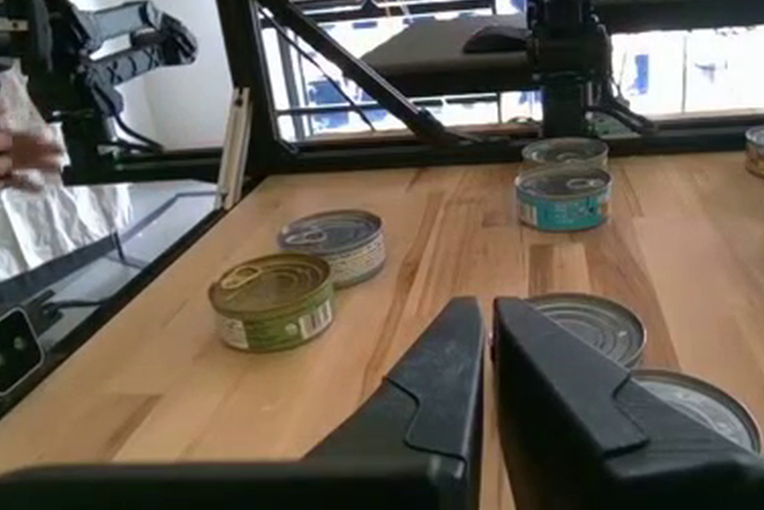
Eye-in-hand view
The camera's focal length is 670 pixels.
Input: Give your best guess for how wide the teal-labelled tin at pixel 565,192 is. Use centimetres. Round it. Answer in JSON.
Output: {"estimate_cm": 8}
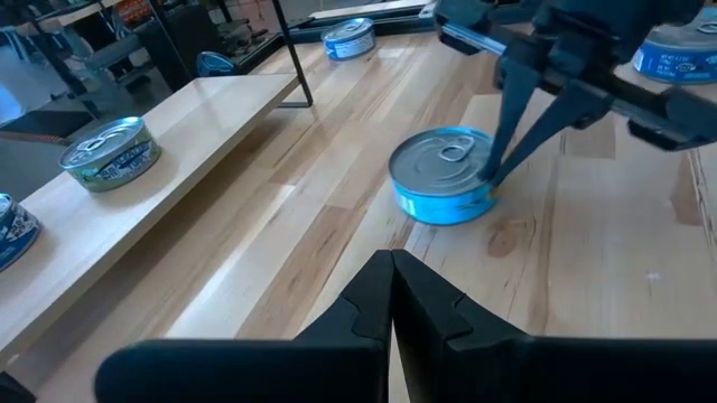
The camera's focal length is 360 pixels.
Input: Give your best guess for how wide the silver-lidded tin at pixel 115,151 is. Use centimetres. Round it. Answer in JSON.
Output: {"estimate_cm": 8}
